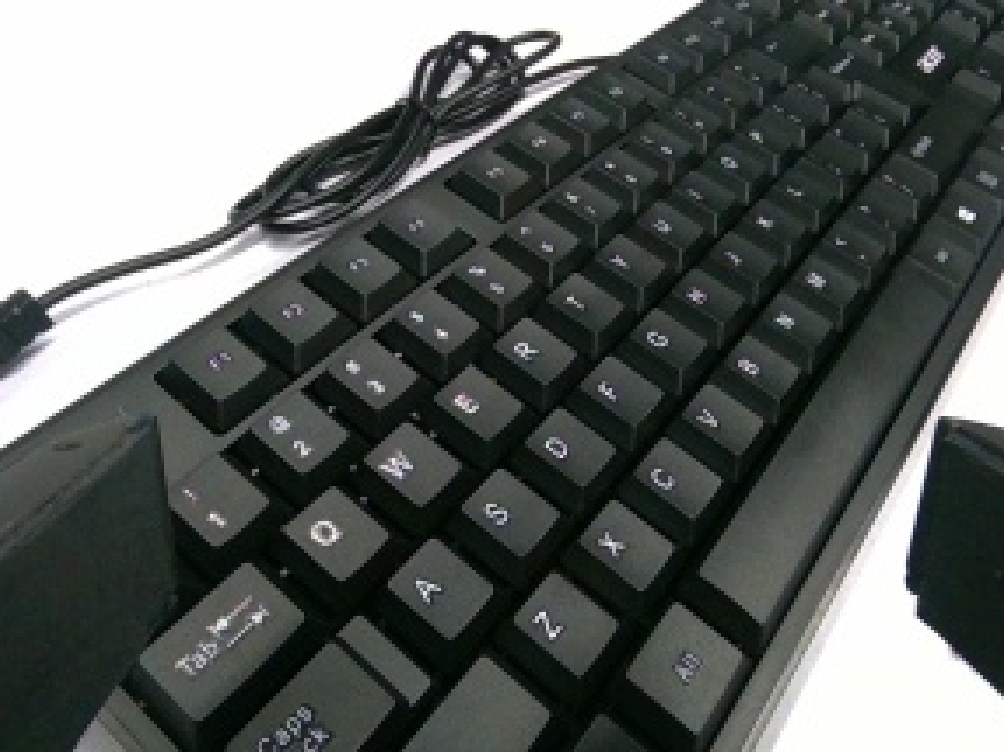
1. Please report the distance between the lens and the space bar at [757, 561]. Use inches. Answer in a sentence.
The space bar at [757, 561] appears at a camera distance of 5.4 inches.
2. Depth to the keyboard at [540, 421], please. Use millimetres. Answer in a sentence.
The distance from the camera to the keyboard at [540, 421] is 152 millimetres.
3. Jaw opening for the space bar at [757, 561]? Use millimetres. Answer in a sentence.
The real width of the space bar at [757, 561] is roughly 15 millimetres.
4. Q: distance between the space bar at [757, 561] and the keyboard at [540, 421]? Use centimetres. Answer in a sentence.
Taking depth into account, the space bar at [757, 561] and the keyboard at [540, 421] are 4.8 centimetres apart.
